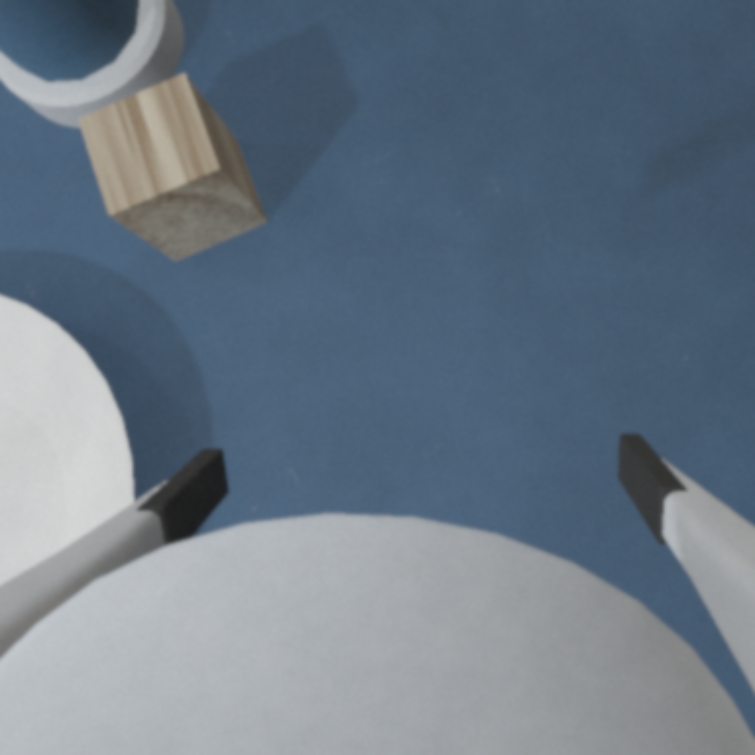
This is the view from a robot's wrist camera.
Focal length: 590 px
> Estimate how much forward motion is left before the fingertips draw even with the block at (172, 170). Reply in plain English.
0.120 m from the fingertips.
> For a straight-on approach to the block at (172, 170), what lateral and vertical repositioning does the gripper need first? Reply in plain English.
Move the gripper 0.105 m left and 0.075 m up.
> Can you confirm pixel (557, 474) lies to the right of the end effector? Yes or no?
Yes
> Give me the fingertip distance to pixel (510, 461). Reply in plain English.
Distance is 0.115 m.
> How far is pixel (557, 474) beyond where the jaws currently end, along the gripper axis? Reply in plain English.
Something like 0.098 m.
